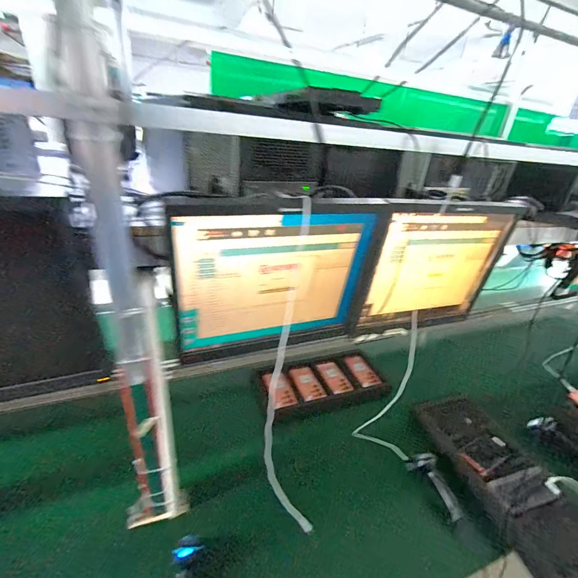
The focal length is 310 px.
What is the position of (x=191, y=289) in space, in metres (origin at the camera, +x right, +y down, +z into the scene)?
(-0.157, 0.001, 0.505)

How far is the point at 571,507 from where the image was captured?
775 mm

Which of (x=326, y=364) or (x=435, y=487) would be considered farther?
(x=326, y=364)

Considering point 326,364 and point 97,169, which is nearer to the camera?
point 97,169

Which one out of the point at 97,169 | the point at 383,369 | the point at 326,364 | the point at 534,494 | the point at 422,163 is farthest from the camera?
the point at 383,369

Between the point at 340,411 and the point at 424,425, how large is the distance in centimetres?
27.8

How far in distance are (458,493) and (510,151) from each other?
83.4cm

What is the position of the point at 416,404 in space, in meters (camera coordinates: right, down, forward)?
(0.436, 0.394, 1.063)

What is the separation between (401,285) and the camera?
67.2 cm

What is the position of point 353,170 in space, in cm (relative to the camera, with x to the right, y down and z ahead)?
(13.4, -24.7, 64.7)

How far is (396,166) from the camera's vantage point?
2.232 ft

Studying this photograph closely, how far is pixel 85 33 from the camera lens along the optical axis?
1.060ft

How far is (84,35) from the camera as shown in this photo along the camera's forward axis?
323 millimetres

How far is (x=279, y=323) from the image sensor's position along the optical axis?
24.20 inches

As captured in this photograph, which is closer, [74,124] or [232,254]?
[74,124]

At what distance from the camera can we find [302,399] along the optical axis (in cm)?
108.5

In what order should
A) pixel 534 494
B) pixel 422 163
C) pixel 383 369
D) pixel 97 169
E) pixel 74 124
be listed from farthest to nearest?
pixel 383 369 > pixel 534 494 > pixel 422 163 > pixel 97 169 > pixel 74 124

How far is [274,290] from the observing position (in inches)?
22.92

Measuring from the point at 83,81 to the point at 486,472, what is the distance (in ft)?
3.802

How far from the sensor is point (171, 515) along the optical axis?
0.733 meters

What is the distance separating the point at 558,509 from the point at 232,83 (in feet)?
5.310

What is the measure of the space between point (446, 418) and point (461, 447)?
0.323 feet

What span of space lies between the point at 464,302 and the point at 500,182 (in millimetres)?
346
